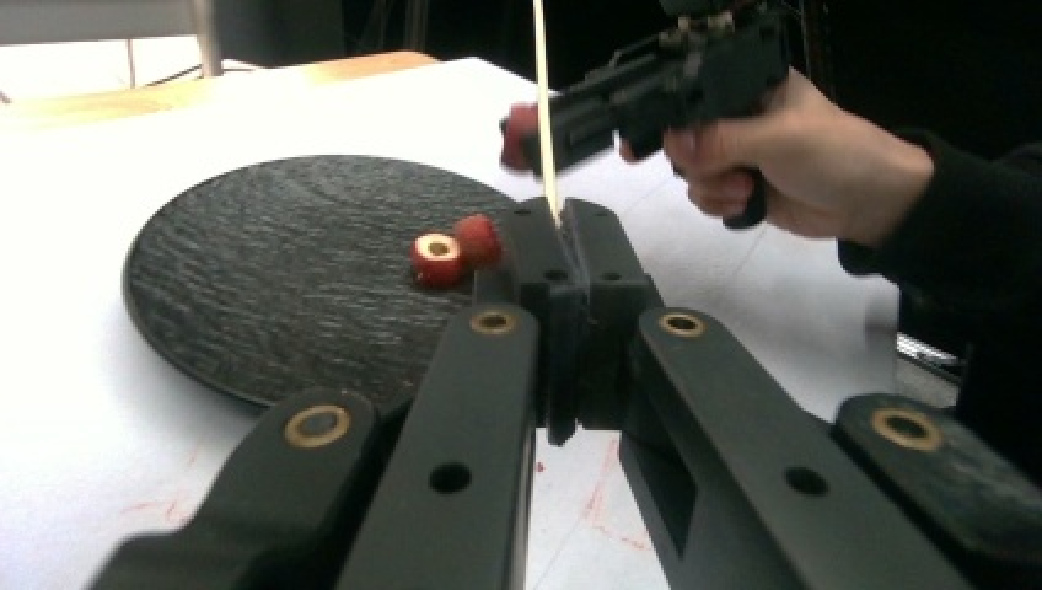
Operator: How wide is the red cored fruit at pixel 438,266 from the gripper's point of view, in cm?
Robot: 2.5 centimeters
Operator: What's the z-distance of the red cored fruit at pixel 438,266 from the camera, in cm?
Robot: 27.1 centimeters
